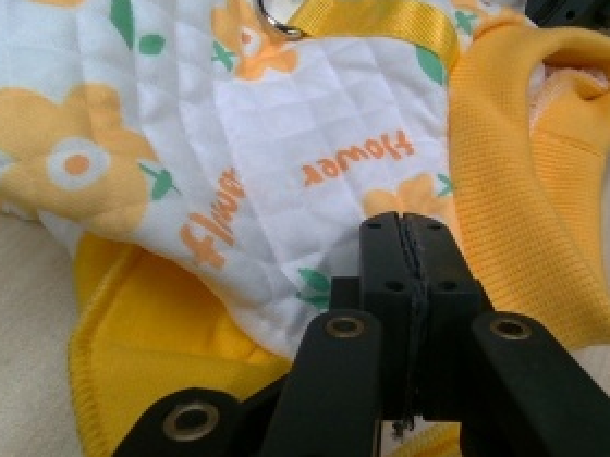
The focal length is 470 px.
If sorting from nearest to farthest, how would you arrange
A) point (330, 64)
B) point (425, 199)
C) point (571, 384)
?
point (571, 384) → point (425, 199) → point (330, 64)

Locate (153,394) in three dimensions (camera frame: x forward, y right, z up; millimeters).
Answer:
(88, -27, -30)

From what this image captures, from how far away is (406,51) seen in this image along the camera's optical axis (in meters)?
0.121

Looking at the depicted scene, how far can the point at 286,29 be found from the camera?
0.147 m

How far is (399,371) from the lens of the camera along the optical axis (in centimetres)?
7.8

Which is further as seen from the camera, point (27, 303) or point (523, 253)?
point (27, 303)

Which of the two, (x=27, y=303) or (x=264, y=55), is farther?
(x=264, y=55)

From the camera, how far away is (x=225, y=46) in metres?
0.132

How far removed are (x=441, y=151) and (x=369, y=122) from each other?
0.019 metres

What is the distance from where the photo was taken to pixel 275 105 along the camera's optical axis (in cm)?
12.2

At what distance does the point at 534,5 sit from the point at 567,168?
81 mm

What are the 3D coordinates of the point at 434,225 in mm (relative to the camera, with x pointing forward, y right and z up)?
(95, 27, 1)

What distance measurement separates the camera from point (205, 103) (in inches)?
4.55

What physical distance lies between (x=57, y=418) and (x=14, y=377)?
0.014 meters

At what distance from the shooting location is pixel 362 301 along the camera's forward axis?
0.078m

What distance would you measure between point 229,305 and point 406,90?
0.226 feet

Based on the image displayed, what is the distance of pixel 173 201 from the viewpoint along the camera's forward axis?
0.090 m
